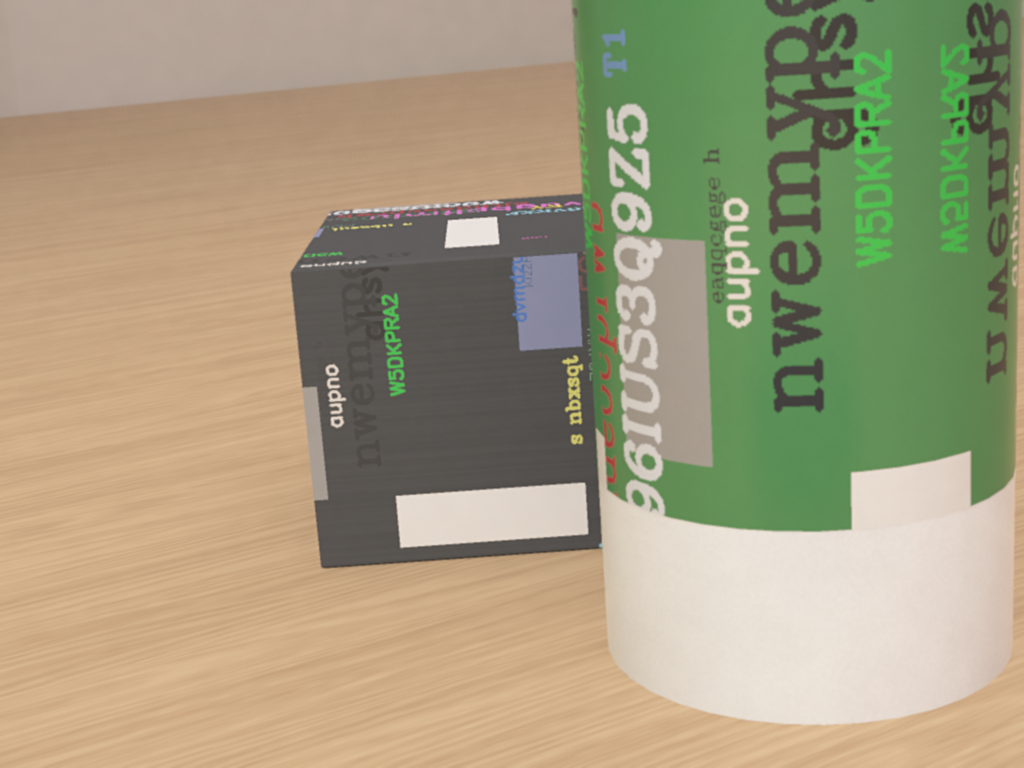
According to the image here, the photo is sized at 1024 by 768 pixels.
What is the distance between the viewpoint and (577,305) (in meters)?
0.385

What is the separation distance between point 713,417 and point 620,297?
0.031 metres

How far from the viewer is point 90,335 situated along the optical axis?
2.354ft

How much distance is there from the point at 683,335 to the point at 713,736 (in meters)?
0.078

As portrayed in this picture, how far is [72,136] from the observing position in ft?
6.357

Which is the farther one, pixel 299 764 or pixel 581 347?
pixel 581 347

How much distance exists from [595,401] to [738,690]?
6.6 cm

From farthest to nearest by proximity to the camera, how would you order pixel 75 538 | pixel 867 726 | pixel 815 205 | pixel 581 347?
pixel 75 538
pixel 581 347
pixel 867 726
pixel 815 205

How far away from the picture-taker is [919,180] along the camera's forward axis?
277 mm

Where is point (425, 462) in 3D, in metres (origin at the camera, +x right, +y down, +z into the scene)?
(-0.022, 0.020, 0.395)

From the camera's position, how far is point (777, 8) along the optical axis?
0.268m

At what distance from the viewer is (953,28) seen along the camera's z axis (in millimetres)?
273

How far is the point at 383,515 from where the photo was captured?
0.398 m

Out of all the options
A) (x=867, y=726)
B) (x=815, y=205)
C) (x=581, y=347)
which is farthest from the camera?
(x=581, y=347)

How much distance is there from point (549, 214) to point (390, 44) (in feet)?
7.820

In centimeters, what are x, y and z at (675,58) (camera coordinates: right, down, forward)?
(3.0, -5.9, 27.8)

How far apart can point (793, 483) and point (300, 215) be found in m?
0.820

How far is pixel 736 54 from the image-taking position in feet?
0.893

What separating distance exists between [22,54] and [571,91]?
0.913 metres

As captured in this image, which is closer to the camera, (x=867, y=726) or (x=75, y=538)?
(x=867, y=726)

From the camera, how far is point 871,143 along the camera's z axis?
273 mm

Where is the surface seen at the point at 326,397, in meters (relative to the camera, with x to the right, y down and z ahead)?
(-0.047, 0.003, 0.390)

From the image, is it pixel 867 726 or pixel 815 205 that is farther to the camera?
pixel 867 726
